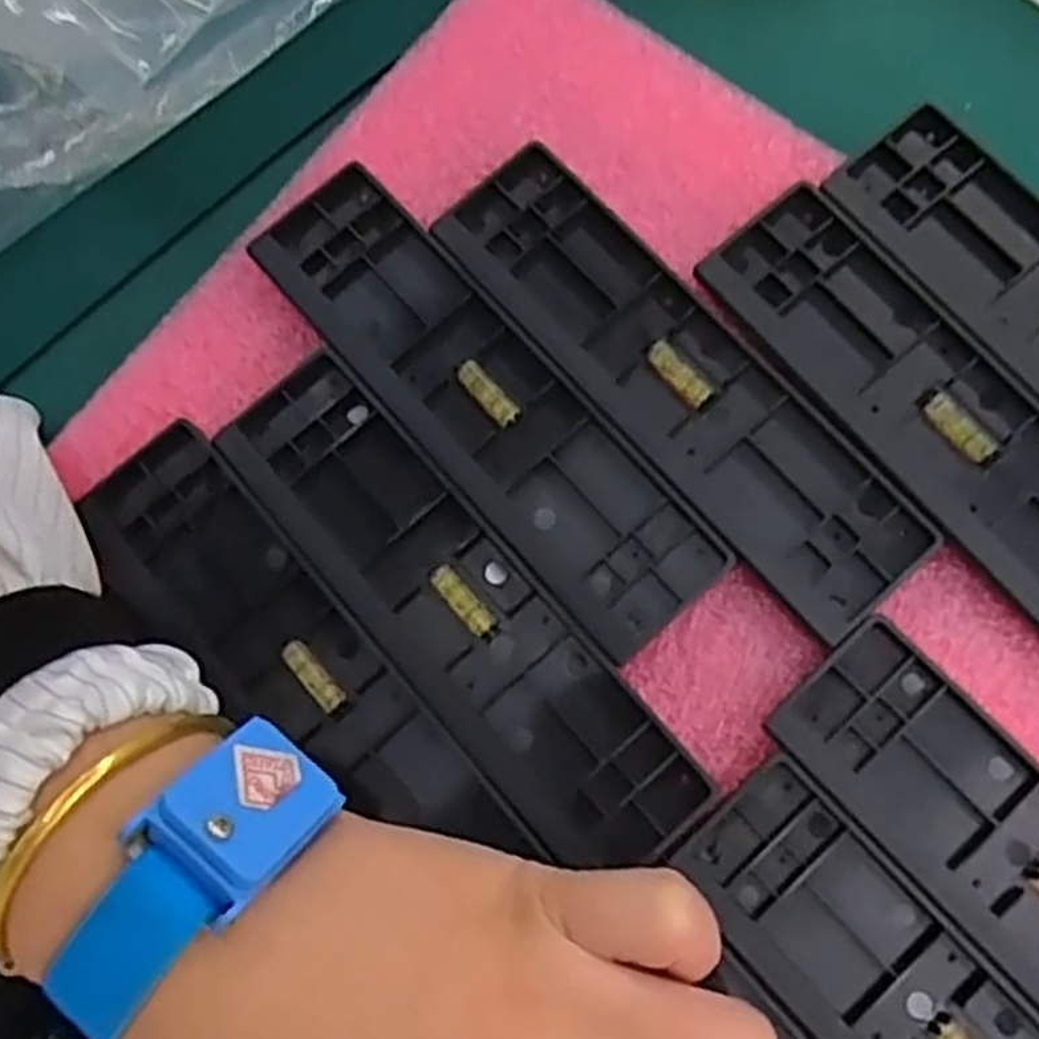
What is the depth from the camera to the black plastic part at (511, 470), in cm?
28.2
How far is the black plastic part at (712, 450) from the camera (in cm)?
28.0
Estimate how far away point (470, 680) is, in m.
0.267
